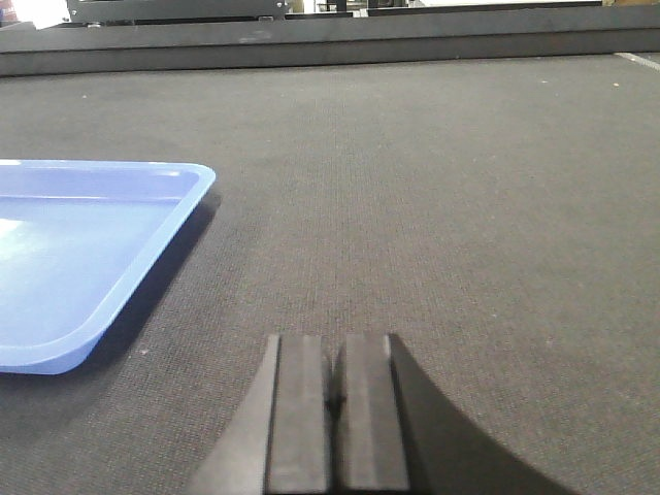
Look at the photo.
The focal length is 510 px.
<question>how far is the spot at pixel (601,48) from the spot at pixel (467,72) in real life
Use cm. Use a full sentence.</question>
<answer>Measured in 3D, the distance from the spot at pixel (467,72) to the spot at pixel (601,48) is 26.0cm.</answer>
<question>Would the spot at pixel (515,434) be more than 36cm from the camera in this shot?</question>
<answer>no</answer>
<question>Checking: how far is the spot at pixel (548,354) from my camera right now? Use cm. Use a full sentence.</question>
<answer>The picture puts the spot at pixel (548,354) at a depth of 27.9cm.</answer>
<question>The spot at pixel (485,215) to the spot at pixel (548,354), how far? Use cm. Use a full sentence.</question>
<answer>As the crow flies, the spot at pixel (485,215) to the spot at pixel (548,354) is 16.5cm.</answer>
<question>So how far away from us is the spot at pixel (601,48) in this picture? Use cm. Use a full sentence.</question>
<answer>The spot at pixel (601,48) lies at roughly 89.8cm from the camera.</answer>
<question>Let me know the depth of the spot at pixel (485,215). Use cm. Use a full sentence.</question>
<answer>The spot at pixel (485,215) lies at roughly 42.3cm from the camera.</answer>
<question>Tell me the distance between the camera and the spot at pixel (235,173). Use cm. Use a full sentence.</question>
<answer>In this image, the depth of the spot at pixel (235,173) is roughly 52.8cm.</answer>
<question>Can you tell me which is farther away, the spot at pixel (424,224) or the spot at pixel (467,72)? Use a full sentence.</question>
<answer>Of the spot at pixel (424,224) and the spot at pixel (467,72), the more distant from the viewpoint is the spot at pixel (467,72).</answer>
